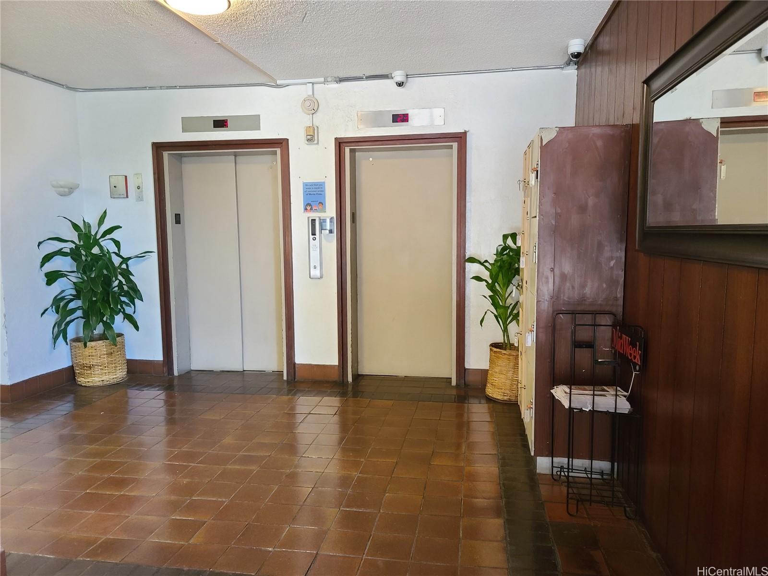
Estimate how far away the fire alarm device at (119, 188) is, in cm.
537.6
